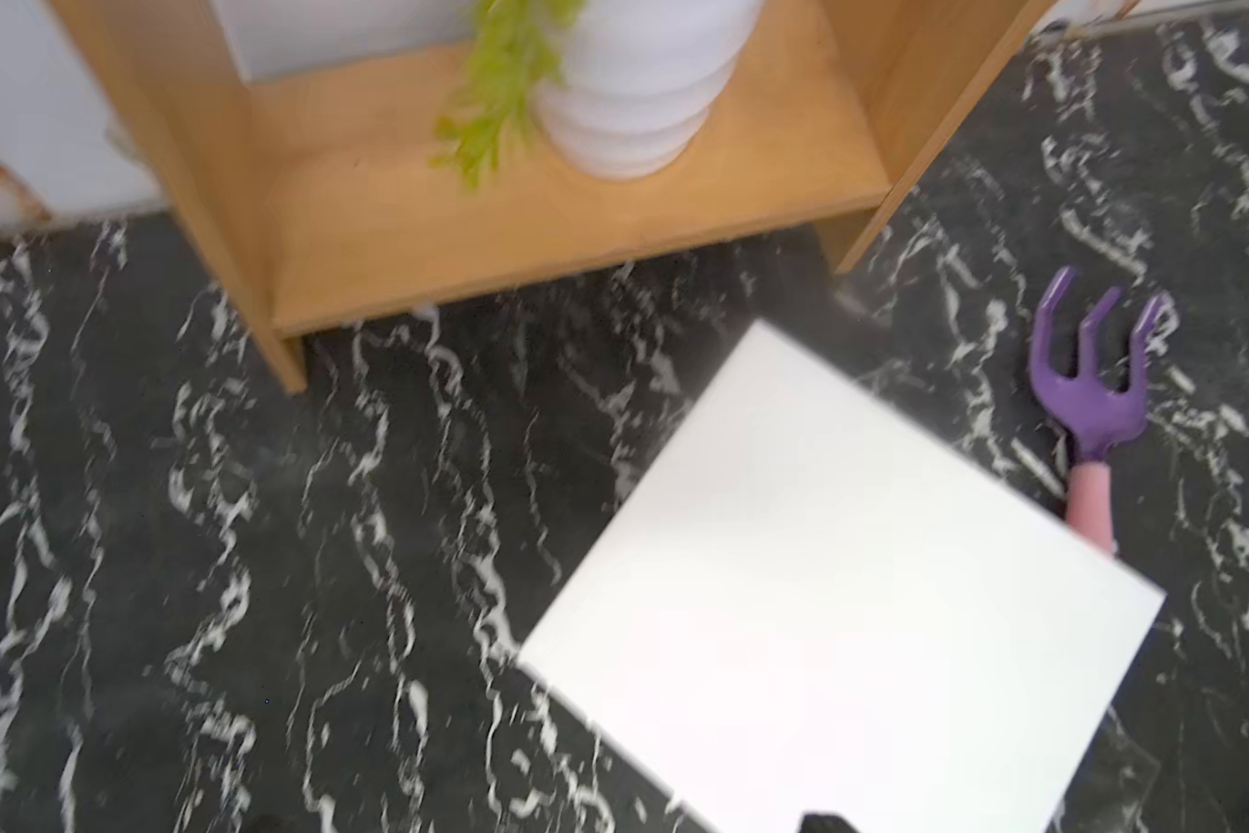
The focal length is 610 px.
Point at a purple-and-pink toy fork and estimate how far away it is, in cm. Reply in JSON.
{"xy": [1103, 417], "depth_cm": 37.0}
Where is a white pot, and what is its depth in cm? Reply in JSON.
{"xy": [654, 42], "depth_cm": 23.9}
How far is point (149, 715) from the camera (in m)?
0.349
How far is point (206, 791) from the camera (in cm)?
33.9
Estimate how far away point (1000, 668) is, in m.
0.351
